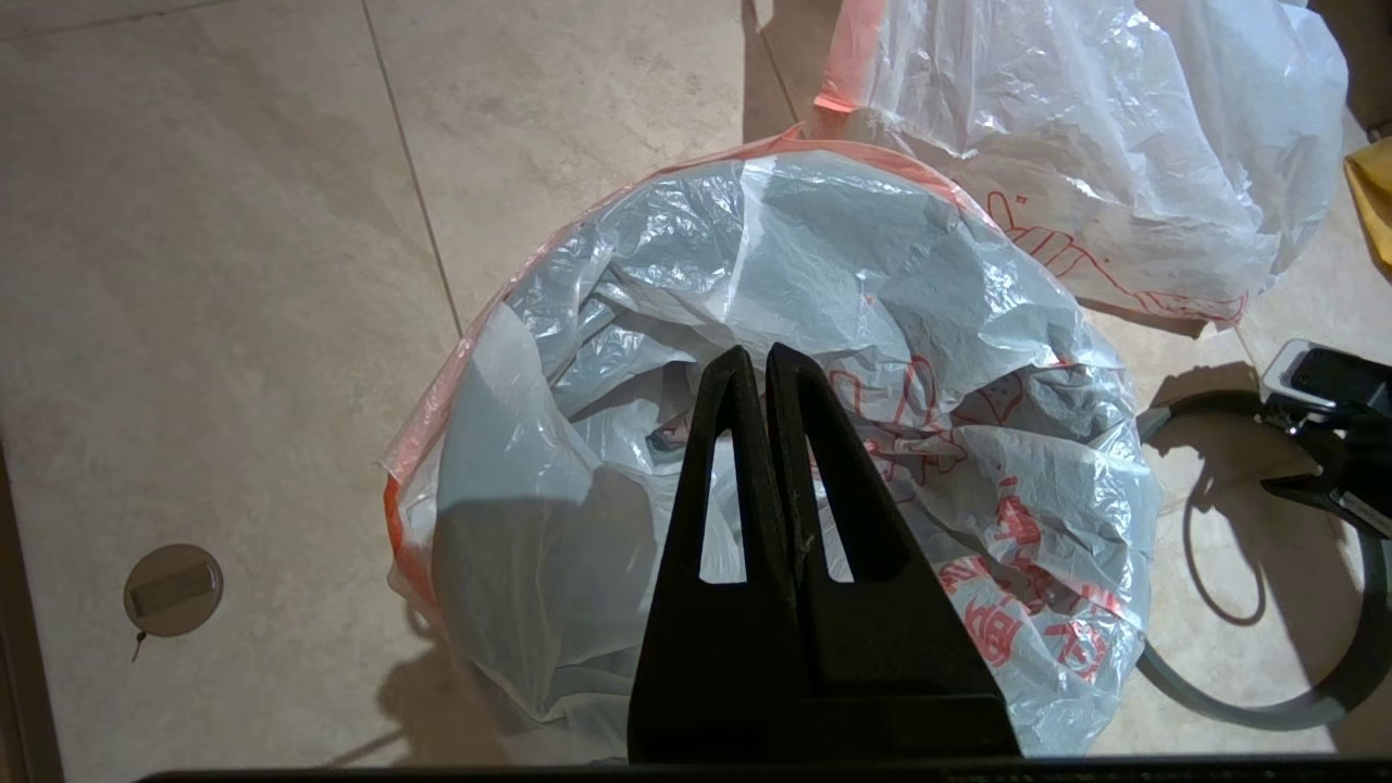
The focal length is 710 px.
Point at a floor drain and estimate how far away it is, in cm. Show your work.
Position in the image: (171, 588)
Endpoints: (142, 559), (204, 621)
Size in pixels = √((204 − 142)² + (621 − 559)²) = 88 px
Actual size ≈ 6.0 cm
Distance = focal length × actual size / size in pixels = 710 × 6.0 / 88 = 48.4 cm
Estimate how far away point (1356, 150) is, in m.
0.637
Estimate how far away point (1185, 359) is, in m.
0.577
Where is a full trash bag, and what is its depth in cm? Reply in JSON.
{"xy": [1088, 131], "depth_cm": 39.9}
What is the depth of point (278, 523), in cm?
48.7
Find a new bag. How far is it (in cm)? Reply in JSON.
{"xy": [869, 325], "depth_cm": 27.9}
